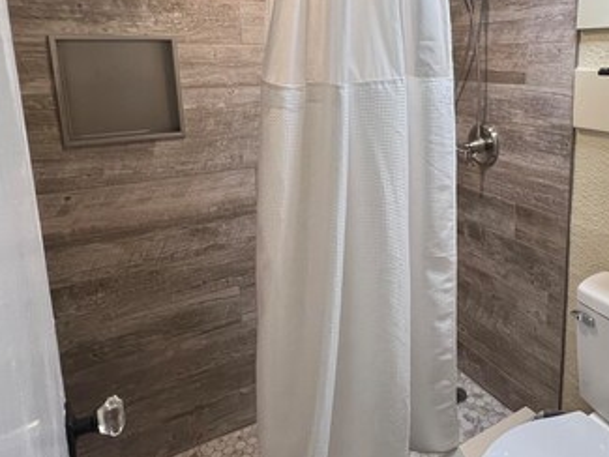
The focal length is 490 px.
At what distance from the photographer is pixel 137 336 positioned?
1.99 meters

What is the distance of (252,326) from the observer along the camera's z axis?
2.15 metres

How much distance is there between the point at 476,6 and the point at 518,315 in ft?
4.13

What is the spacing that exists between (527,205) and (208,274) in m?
1.23

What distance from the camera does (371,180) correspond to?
1.44 m

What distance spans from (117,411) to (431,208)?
3.31 feet

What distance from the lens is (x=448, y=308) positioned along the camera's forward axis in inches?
66.5

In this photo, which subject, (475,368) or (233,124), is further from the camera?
(475,368)

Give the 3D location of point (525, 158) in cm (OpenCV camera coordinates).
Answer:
(83, -26, 171)

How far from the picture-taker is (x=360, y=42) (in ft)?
4.33

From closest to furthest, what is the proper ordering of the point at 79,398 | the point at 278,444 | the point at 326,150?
the point at 326,150, the point at 278,444, the point at 79,398

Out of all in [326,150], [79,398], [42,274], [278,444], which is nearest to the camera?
[42,274]

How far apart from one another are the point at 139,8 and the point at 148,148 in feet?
1.53

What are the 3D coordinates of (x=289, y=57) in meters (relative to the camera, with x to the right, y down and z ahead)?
(-0.04, -0.46, 1.31)

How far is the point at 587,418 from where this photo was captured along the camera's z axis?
147 centimetres

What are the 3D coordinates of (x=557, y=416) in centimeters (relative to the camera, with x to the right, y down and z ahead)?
(79, 58, 151)

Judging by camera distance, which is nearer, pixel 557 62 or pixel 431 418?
pixel 557 62

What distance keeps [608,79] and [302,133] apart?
96 cm

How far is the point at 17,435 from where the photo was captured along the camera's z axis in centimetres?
54

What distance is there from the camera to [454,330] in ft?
5.63

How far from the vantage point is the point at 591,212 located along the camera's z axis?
150 cm

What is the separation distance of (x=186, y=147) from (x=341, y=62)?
0.77 metres

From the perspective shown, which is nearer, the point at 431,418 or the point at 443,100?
the point at 443,100
